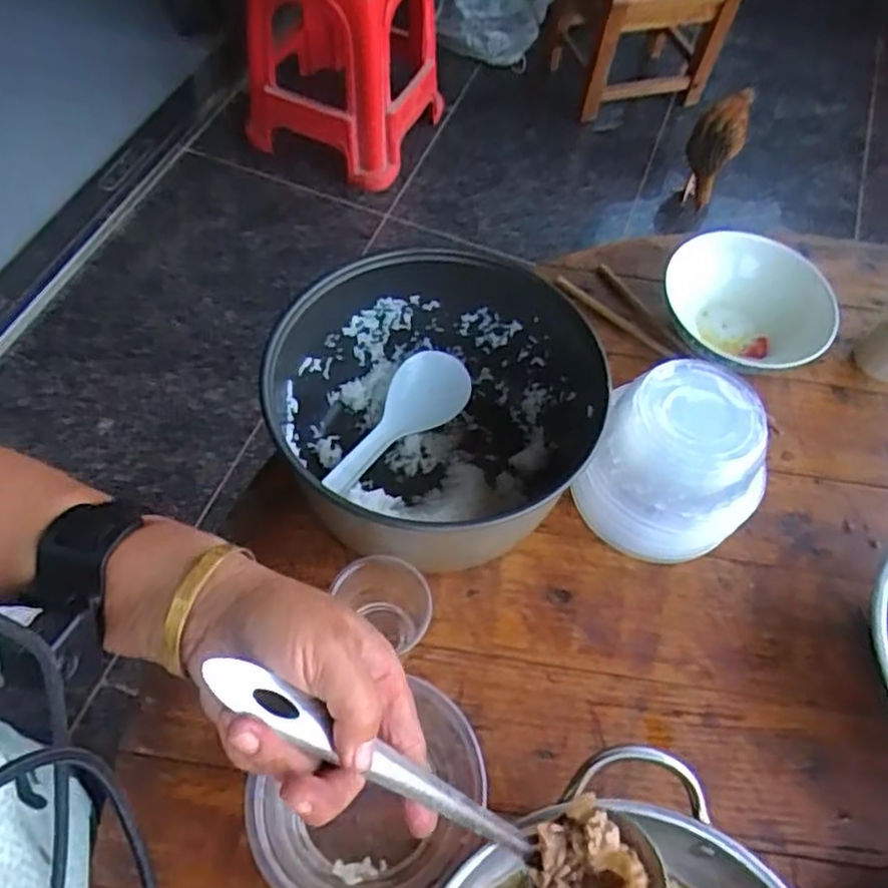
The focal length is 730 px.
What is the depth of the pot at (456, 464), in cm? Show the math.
Endpoints: (259, 404), (609, 404)
True size ≈ 27.0 cm
Apparent size = 609 - 259 = 350 px
Depth = focal length × true size / apparent size = 730 × 27.0 / 350 = 56.3 cm
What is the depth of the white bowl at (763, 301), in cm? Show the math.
Endpoints: (666, 301), (837, 301)
True size ≈ 15.5 cm
Apparent size = 837 - 666 = 171 px
Depth = focal length × true size / apparent size = 730 × 15.5 / 171 = 66.2 cm
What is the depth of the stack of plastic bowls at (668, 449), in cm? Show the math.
Endpoints: (671, 359), (671, 564)
True size ≈ 15.8 cm
Apparent size = 564 - 359 = 205 px
Depth = focal length × true size / apparent size = 730 × 15.8 / 205 = 56.3 cm
